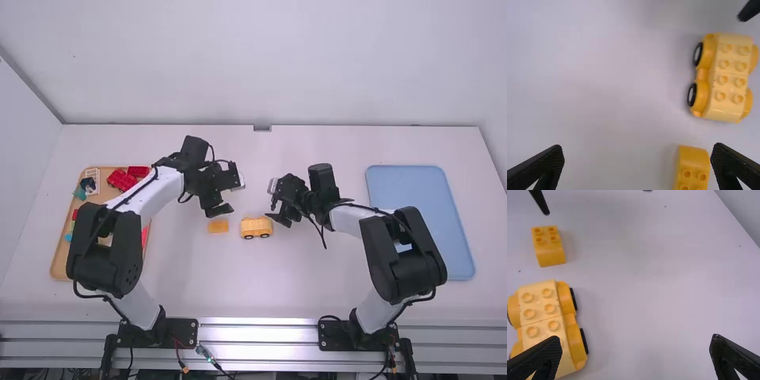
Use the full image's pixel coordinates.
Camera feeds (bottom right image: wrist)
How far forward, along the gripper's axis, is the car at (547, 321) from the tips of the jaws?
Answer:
3.7 cm
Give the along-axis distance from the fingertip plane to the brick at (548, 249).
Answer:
12.0 cm
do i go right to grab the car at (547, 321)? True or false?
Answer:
false
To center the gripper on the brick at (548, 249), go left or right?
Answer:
left
